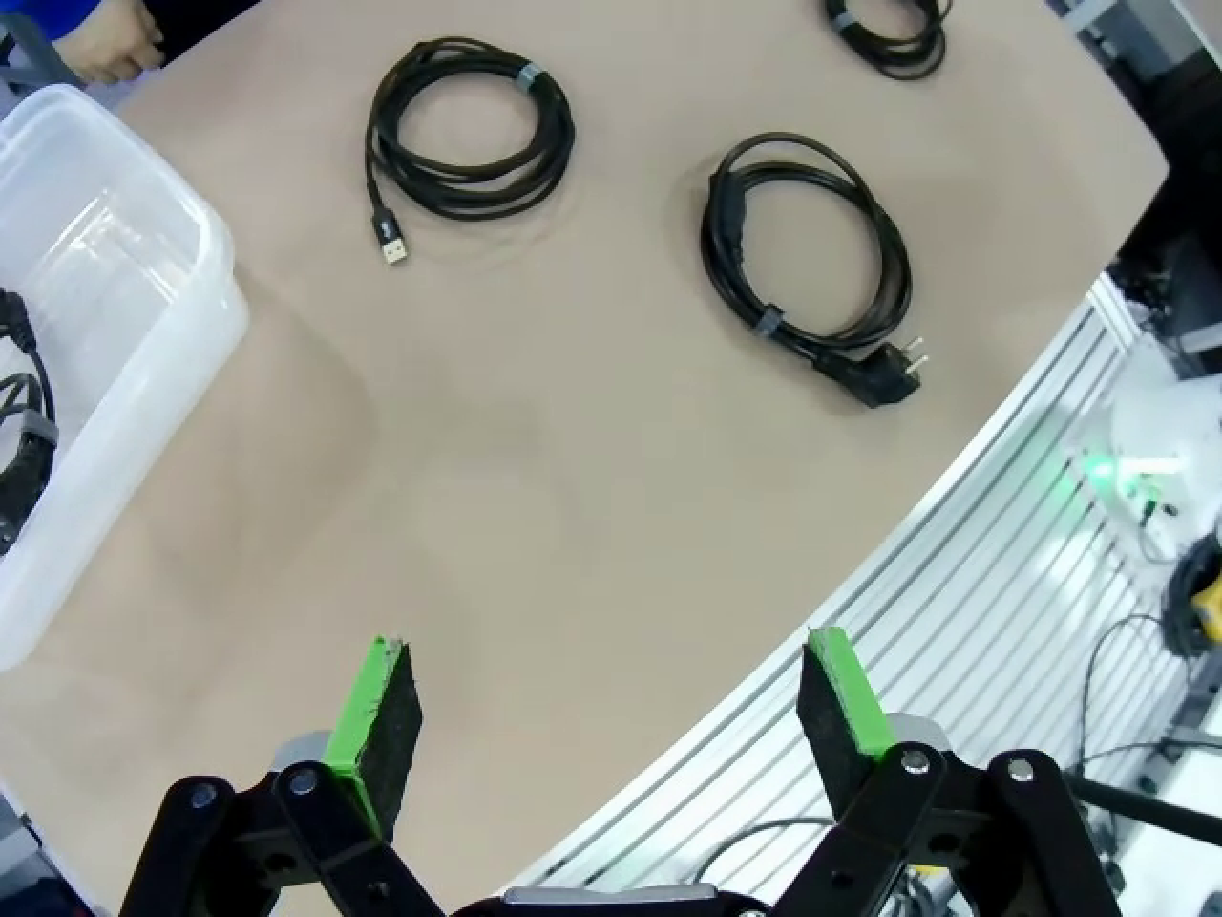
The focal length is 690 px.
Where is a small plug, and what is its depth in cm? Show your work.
Position in the image: (884, 377)
Edges: (869, 353), (878, 406)
Size in the image = √((878 − 869)² + (406 − 353)²) = 54 px
Real size ≈ 3.4 cm
Distance = focal length × real size / size in the image = 690 × 3.4 / 54 = 43.4 cm
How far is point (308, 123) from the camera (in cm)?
39.6
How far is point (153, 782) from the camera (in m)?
0.341
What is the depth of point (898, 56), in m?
0.464
